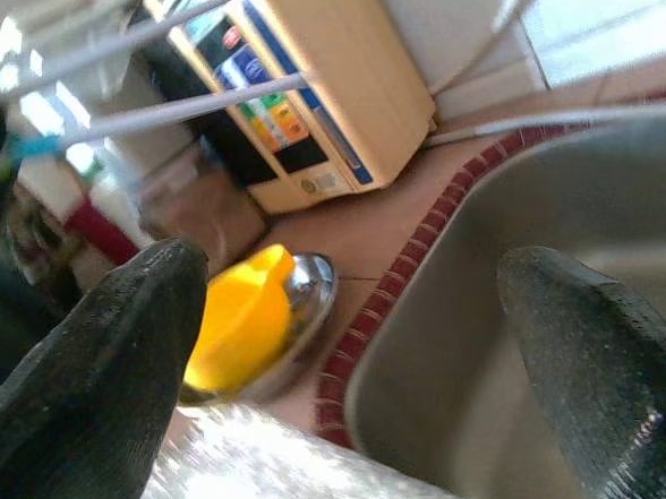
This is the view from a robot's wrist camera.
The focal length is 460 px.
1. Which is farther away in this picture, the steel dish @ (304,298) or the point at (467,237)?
The point at (467,237).
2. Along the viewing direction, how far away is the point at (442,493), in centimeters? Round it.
~17 cm.
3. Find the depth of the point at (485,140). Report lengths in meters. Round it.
~0.43 m.
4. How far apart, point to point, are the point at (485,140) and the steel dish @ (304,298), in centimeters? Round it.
~24 cm.
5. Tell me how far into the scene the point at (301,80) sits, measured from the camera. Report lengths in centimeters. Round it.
~39 cm.
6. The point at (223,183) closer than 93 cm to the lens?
Yes.
